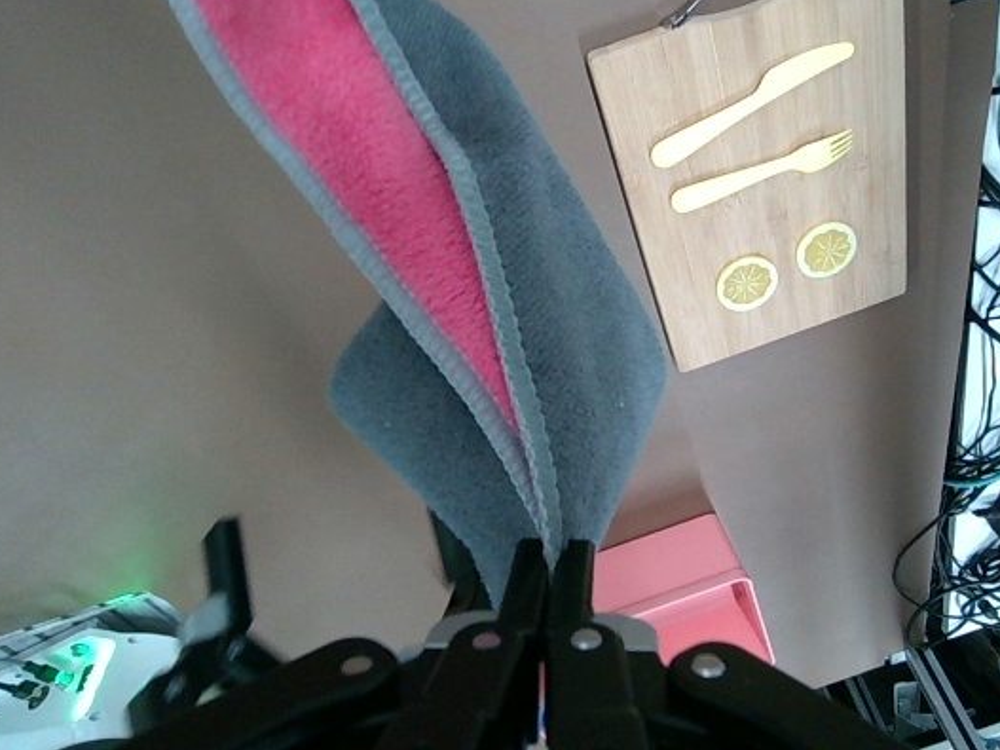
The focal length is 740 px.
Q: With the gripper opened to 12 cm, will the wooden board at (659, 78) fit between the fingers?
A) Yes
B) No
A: B)
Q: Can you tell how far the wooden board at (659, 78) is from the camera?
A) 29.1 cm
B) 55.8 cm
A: B)
